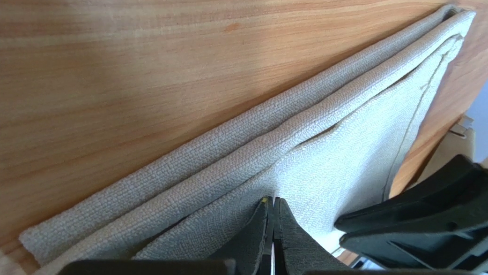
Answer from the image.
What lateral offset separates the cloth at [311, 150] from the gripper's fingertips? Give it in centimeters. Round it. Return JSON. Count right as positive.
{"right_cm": 2}

